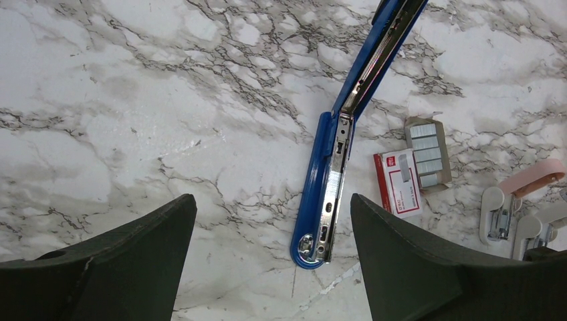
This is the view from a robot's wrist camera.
> What is the true 3D distance from pixel x=463, y=244 to the blue stapler at x=332, y=166?
Options: 4.9 inches | 7.5 inches | 17.8 inches | 11.6 inches
7.5 inches
> Estimate depth: the blue stapler at x=332, y=166.
Options: 10.3 inches | 6.0 inches
10.3 inches
> Can you tell how far pixel x=352, y=289 is from the camera?
Options: 35.1 inches | 61.7 inches | 20.0 inches | 11.3 inches
11.3 inches
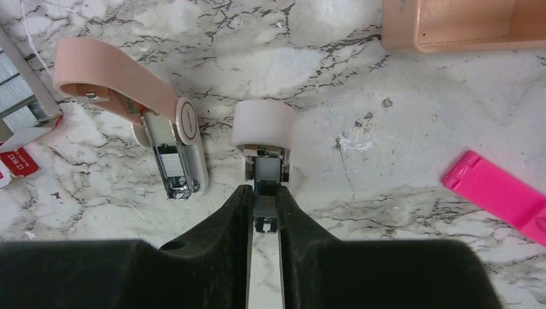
> What is the true 3D distance from the small white stapler at x=263, y=138 to pixel x=372, y=192?
Options: 8.0 inches | 4.3 inches | 14.9 inches
4.3 inches
> Estimate depth: the small white stapler at x=263, y=138.
Options: 5.2 inches | 3.7 inches | 7.5 inches | 10.7 inches
3.7 inches
> Can you tell how far pixel x=372, y=192 is from the camera?
Options: 3.5 inches | 6.9 inches
6.9 inches
